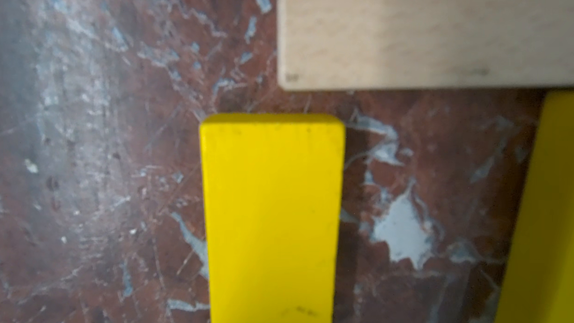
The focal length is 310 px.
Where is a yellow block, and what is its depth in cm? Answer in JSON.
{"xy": [273, 158], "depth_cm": 6.5}
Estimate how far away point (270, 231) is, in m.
0.070
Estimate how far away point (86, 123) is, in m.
0.077
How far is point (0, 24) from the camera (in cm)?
7.1
